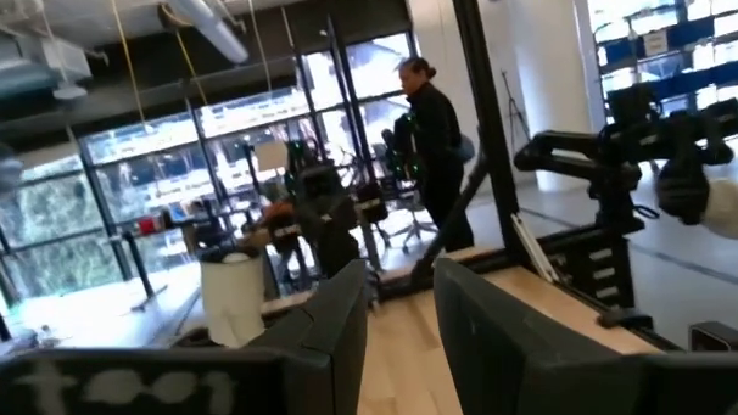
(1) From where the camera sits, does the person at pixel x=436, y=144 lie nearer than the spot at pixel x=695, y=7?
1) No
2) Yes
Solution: 2
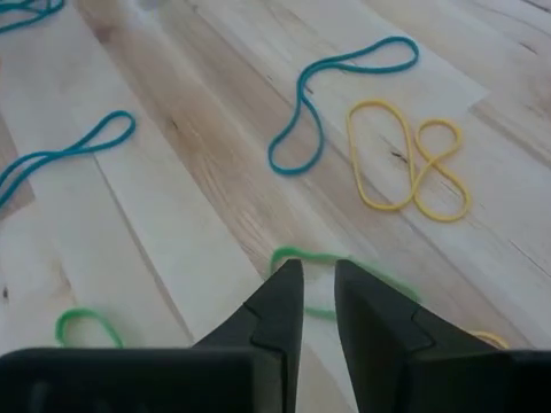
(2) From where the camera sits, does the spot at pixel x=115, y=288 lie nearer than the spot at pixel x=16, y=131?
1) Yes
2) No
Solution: 1
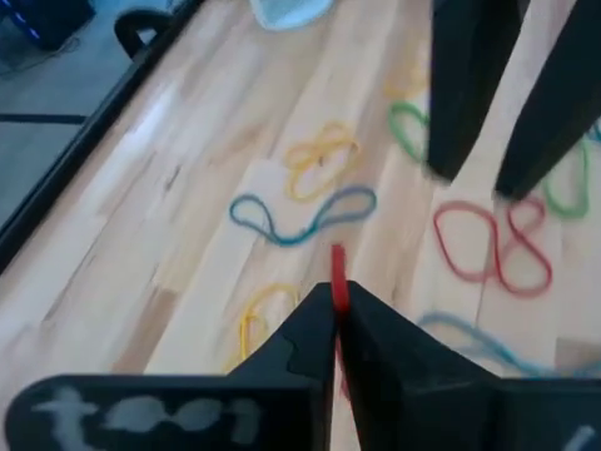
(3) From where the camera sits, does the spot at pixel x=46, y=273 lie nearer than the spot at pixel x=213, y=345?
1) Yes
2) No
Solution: 2
